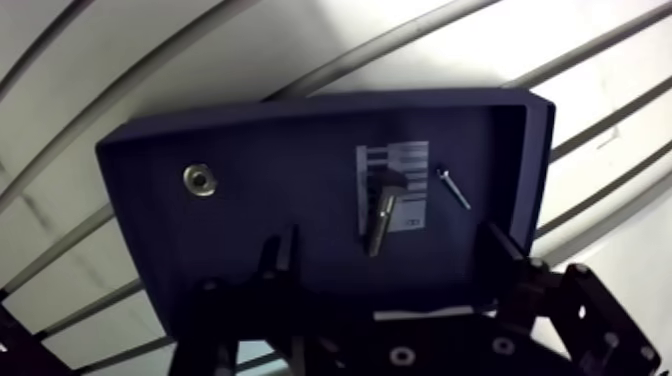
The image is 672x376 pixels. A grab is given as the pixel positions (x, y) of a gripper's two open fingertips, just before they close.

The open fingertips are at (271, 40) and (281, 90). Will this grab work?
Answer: No

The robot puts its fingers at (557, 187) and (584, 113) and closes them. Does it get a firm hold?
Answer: No

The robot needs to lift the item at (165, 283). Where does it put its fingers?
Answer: [[325, 70], [330, 127]]

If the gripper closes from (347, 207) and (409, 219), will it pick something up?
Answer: Yes

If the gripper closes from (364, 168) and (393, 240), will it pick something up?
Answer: No

